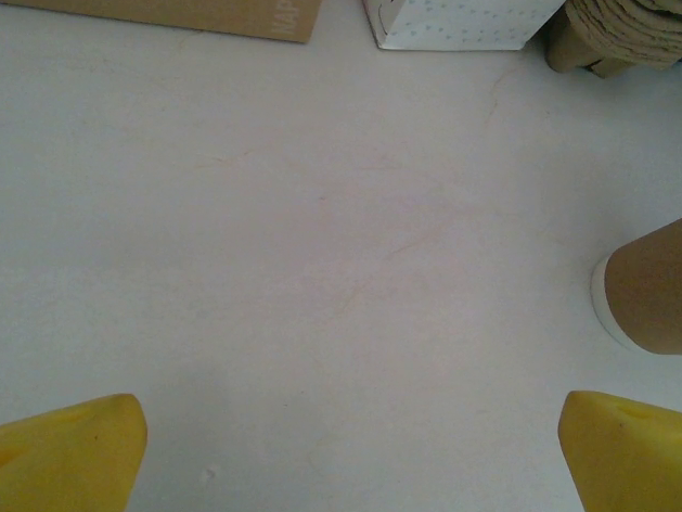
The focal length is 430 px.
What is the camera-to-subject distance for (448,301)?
0.221 m

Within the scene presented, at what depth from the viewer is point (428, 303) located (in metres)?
0.217

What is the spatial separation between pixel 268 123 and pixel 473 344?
15.5 cm

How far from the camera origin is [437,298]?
8.65 inches

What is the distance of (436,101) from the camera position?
26.2 centimetres

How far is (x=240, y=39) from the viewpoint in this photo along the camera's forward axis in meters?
0.229

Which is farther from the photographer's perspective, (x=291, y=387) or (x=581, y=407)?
(x=291, y=387)

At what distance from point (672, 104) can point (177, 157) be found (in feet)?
1.271

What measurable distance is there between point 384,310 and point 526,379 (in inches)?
3.41

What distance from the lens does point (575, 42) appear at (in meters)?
0.280

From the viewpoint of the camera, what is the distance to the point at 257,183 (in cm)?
20.7

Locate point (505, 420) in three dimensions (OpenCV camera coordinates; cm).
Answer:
(8.2, 8.2, 21.1)

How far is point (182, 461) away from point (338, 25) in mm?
243

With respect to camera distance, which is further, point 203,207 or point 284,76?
point 284,76

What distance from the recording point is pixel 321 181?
21.9 cm

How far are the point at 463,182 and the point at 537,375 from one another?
0.374ft

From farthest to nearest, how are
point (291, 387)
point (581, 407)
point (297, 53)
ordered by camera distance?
point (297, 53)
point (291, 387)
point (581, 407)

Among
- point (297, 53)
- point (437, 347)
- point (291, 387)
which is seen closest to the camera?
point (291, 387)

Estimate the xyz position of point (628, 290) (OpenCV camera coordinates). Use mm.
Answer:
(158, 19, 232)

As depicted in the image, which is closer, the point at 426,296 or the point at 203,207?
the point at 203,207

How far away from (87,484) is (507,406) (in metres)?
0.193

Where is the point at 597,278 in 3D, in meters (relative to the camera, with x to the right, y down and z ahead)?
(0.156, 0.013, 0.255)

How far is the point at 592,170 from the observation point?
289mm
